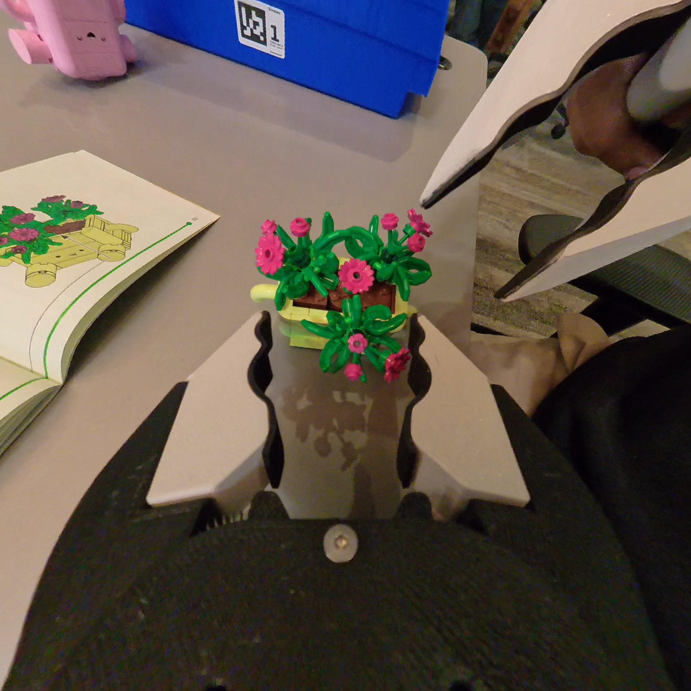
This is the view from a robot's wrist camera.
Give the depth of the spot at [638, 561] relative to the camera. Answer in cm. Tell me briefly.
The depth of the spot at [638, 561] is 13.8 cm.
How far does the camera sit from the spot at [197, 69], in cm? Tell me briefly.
The spot at [197, 69] sits 25.3 cm from the camera.
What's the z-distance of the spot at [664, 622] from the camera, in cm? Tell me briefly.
Looking through the camera, the spot at [664, 622] is about 12.4 cm away.
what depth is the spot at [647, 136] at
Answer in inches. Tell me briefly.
In camera coordinates, the spot at [647, 136] has a depth of 5.2 in.
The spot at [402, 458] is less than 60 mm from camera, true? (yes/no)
No
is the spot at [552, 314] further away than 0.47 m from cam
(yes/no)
Yes
